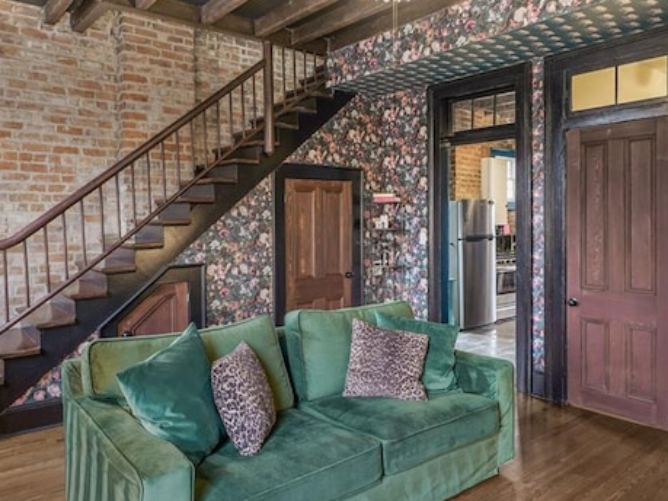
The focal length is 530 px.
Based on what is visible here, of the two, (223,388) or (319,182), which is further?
(319,182)

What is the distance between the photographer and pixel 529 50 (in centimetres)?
407

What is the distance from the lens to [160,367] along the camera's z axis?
2336 mm

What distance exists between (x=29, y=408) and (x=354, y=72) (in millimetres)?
3846

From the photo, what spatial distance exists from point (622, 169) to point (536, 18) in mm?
1296

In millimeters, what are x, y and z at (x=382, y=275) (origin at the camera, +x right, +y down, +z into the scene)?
(544, 285, 6006)

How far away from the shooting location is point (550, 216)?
4.31 metres

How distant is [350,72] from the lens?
501cm

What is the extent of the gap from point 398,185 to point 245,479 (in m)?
4.17

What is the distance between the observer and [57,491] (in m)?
2.95

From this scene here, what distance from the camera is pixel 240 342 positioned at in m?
2.73

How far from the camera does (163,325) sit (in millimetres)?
4585

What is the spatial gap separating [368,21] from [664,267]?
3150mm

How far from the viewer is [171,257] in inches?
171

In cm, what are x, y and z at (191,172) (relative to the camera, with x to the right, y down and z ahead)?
(-135, -74, 498)

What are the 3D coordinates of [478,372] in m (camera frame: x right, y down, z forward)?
(0.85, 0.72, 3.16)

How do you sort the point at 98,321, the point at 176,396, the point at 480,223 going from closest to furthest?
the point at 176,396 → the point at 98,321 → the point at 480,223

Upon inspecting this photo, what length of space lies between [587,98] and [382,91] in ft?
6.82

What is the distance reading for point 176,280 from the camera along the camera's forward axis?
15.0ft

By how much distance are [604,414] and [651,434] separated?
0.40 meters

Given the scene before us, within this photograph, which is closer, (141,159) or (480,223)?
(141,159)

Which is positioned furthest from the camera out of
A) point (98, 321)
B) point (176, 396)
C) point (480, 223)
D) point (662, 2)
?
point (480, 223)

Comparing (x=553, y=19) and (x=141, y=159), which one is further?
(x=141, y=159)
